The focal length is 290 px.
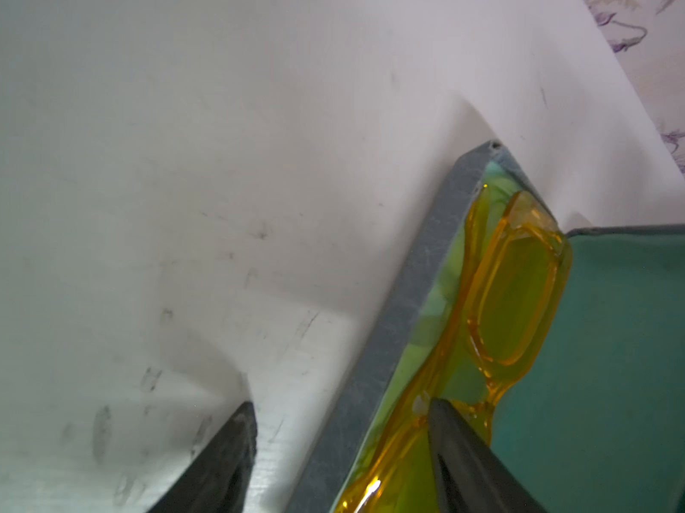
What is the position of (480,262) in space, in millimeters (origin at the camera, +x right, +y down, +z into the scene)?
(54, 2, 112)

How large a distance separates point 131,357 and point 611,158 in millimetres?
274

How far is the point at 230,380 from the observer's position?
9.6 centimetres

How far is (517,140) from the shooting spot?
0.468 feet

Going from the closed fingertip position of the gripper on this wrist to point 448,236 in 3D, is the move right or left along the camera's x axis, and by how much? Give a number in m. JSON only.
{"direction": "right", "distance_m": 0.038}

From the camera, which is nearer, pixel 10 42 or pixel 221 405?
pixel 10 42

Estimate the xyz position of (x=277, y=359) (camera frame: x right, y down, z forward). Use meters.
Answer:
(-0.023, 0.034, 0.102)

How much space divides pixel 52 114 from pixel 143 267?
0.040 m

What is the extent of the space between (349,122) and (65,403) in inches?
4.54

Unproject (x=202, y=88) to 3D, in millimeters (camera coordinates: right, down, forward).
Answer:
(-40, -45, 84)

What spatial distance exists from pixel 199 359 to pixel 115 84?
0.075 meters

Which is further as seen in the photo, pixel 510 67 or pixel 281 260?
pixel 510 67

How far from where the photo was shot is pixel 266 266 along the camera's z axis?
0.097 metres

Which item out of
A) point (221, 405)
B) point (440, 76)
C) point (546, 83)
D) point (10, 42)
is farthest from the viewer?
point (546, 83)

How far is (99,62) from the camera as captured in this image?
7.4 cm

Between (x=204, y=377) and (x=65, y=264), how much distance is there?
0.047 meters

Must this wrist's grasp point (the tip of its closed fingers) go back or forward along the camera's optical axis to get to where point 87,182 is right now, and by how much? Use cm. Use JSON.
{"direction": "back", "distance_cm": 2.0}

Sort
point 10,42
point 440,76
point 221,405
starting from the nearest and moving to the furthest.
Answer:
point 10,42
point 221,405
point 440,76

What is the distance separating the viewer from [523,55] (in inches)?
5.45

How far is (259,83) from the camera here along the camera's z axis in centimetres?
9.0

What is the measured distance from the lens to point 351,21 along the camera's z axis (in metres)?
0.100

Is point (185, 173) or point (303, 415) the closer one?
point (185, 173)

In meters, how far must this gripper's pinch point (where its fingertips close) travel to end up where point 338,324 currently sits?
0.029

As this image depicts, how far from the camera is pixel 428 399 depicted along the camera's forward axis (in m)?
0.108

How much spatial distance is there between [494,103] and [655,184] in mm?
195

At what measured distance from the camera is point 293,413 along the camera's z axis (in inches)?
4.21

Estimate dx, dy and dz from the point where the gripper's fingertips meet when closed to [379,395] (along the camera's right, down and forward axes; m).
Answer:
(0.011, -0.004, 0.005)
